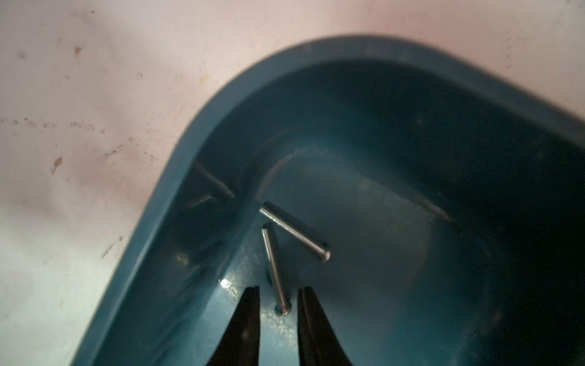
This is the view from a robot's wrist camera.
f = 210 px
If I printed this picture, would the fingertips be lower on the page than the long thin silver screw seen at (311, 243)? yes
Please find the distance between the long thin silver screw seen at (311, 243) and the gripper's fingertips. 0.030 meters
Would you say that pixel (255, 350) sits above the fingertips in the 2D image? no
